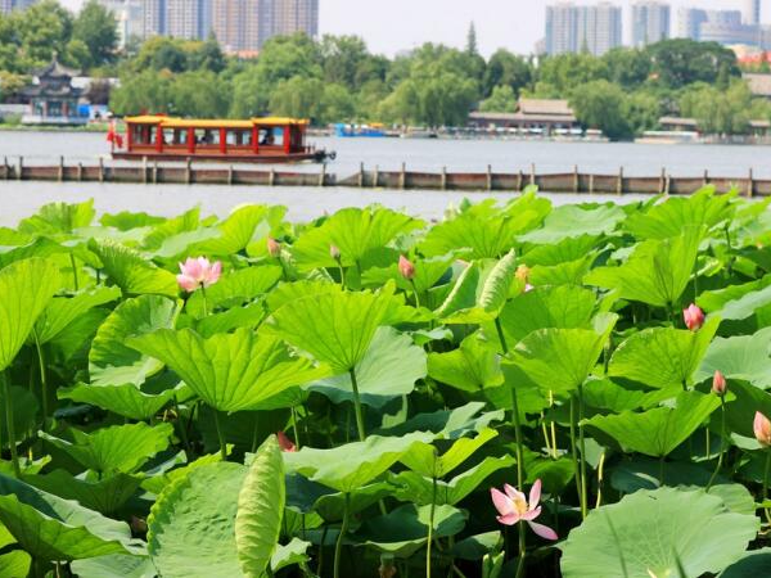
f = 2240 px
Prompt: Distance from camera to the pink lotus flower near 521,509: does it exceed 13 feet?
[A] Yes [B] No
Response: [A]

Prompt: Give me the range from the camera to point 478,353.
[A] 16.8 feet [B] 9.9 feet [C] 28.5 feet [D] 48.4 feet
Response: [A]

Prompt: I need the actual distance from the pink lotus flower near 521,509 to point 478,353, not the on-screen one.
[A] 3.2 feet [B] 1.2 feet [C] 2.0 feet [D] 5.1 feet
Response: [B]

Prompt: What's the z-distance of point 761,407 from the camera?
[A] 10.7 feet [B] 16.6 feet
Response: [B]

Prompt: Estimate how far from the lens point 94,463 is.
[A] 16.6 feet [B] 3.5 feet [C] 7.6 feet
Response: [A]

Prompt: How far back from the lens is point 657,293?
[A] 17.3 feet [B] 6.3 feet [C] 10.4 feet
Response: [A]

